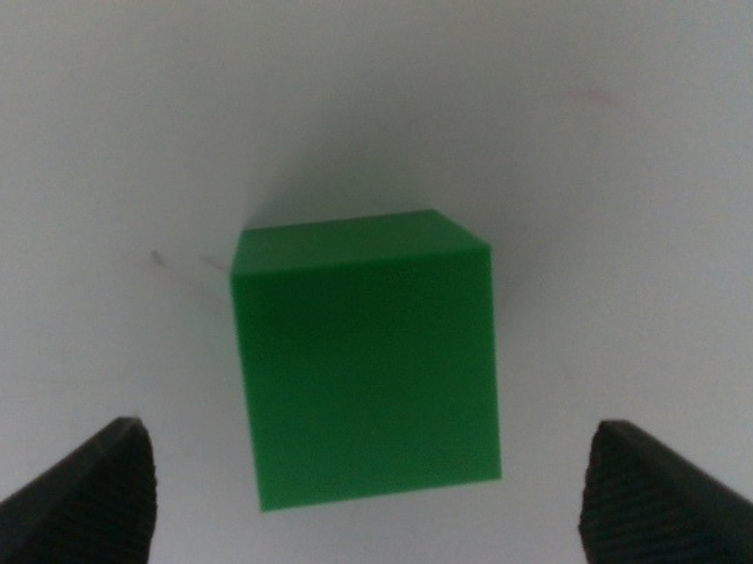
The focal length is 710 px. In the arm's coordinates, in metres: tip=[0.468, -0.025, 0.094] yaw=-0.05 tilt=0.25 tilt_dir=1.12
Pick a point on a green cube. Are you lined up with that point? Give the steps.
Green cube: at (361, 292)
Going straight down, the gripper lands at: (353, 443)
Gap right in the image ≈ 0.002 m
Gap up in the image ≈ 0.029 m
Image right, in the arm's axes = (cos(yaw), sin(yaw)) = (cos(-0.05), sin(-0.05)) = (0.999, -0.050)
Image up, in the arm's axes = (-sin(yaw), cos(yaw)) = (0.050, 0.999)
Move = gap right · image right + gap up · image up = 0.002 · (0.999, -0.050) + 0.029 · (0.050, 0.999) = (0.003, 0.029) m
Target = tip + move = (0.468, -0.025) + (0.003, 0.029) = (0.471, 0.004) m
Length of the move = √(0.003² + 0.029²) = 0.029 m
Lined up (within 0.02 m)? 0.029 ≥ 0.02, so no
